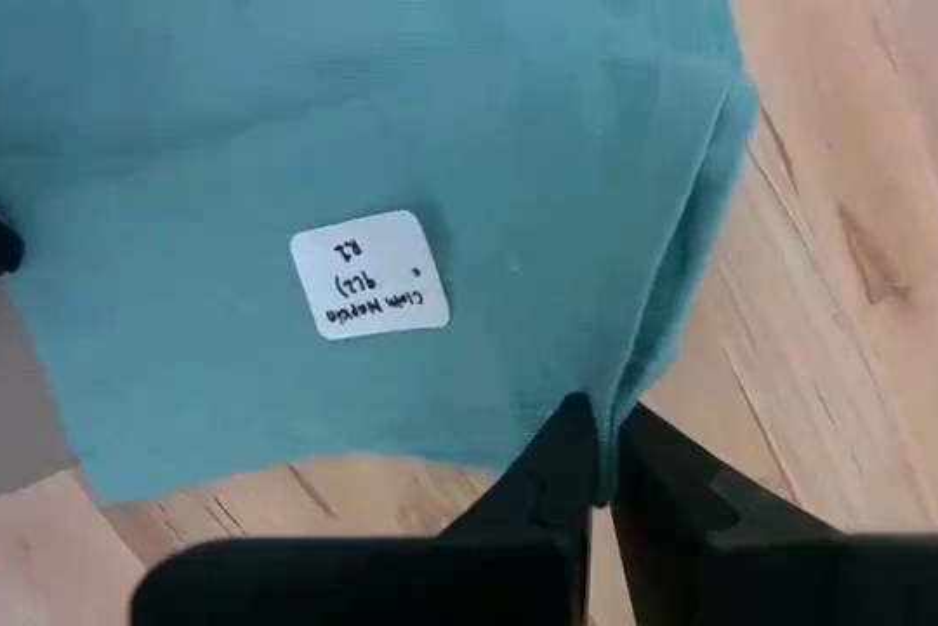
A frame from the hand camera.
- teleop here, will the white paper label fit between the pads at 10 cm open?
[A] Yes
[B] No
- A
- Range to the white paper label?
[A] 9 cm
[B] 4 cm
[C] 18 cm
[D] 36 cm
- C
